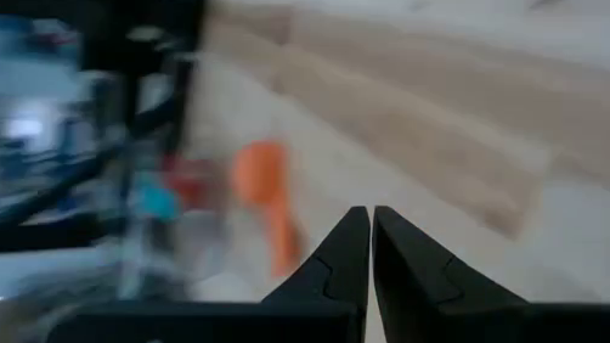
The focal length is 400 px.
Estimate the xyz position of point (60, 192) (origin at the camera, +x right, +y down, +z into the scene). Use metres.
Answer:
(-0.367, 0.031, 0.619)

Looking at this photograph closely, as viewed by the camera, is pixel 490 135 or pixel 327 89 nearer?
pixel 490 135

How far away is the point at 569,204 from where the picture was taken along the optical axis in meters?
0.152

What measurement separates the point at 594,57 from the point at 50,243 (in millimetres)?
714

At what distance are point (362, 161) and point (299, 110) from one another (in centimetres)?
9.7

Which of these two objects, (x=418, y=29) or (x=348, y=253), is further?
(x=418, y=29)

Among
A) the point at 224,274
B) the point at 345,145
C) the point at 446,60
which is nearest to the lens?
the point at 446,60

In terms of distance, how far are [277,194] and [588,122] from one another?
0.256m

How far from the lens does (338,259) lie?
74 millimetres

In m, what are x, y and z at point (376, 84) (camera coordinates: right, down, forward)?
(0.047, -0.057, 0.256)

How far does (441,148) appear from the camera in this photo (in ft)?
0.683

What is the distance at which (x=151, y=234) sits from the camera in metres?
0.697

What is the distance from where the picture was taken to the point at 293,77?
0.348 metres

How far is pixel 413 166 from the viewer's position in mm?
225

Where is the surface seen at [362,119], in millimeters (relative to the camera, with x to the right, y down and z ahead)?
(40, -35, 265)

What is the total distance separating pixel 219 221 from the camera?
48.6 centimetres

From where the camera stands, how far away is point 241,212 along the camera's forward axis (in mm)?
434

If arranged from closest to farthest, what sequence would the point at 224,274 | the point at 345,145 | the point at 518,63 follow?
the point at 518,63
the point at 345,145
the point at 224,274

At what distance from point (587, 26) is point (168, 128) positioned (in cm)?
60.2

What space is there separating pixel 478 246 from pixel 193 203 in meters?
0.401

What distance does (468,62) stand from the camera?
195 millimetres

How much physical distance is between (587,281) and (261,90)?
0.325 meters

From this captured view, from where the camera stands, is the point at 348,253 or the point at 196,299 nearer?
the point at 348,253
